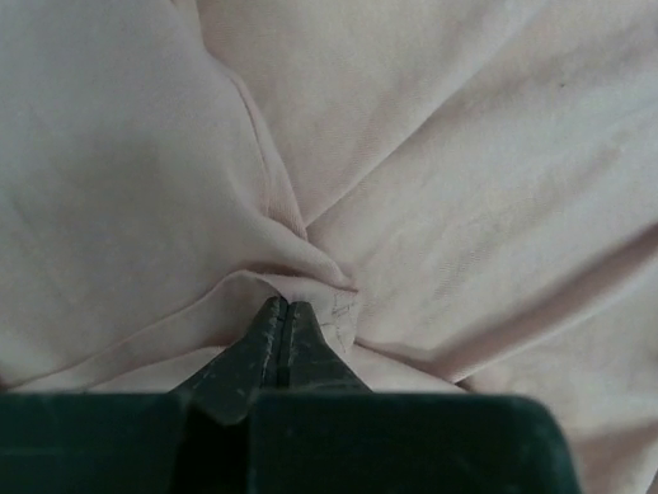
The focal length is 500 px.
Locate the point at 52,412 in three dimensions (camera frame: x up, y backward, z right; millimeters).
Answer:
(-11, -33, -19)

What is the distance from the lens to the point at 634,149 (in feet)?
0.57

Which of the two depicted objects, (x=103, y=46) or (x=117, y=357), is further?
(x=117, y=357)

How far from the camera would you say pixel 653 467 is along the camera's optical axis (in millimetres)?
207

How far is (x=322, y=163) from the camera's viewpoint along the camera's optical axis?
0.15m

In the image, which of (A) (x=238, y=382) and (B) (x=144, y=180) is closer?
(A) (x=238, y=382)

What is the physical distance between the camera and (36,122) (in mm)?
125

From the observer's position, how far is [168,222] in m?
0.14

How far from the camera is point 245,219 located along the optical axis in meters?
0.14

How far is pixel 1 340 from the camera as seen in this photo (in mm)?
147

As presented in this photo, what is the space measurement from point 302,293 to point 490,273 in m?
0.07

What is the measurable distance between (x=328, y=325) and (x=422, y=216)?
0.05m

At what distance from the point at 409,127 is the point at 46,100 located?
3.93 inches

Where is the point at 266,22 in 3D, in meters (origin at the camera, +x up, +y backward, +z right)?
(0.061, -0.136, -0.017)

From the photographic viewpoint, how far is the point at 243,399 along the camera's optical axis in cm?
7.6

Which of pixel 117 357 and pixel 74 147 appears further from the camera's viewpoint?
pixel 117 357

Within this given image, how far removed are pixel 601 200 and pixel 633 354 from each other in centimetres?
7.1

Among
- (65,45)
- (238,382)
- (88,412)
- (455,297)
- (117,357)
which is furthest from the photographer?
(455,297)

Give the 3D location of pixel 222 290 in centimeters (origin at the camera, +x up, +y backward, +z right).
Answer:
(-1.3, -14.9, -3.2)

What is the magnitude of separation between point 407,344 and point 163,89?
122 mm

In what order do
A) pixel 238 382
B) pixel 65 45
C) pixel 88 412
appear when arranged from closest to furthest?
pixel 88 412 → pixel 238 382 → pixel 65 45

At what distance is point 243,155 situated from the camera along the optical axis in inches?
5.33

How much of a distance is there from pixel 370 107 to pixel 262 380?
0.09 meters
